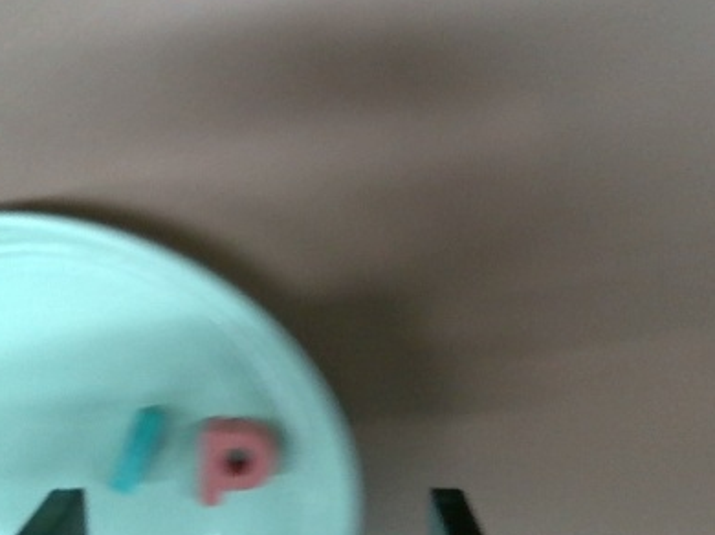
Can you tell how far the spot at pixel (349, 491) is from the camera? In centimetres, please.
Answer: 22
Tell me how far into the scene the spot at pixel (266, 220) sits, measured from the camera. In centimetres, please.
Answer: 22
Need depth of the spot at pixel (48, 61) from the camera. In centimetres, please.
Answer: 20
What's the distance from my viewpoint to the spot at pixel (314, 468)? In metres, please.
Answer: 0.23
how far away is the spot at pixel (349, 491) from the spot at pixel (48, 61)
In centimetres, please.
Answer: 16
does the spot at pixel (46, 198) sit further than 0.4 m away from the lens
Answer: No
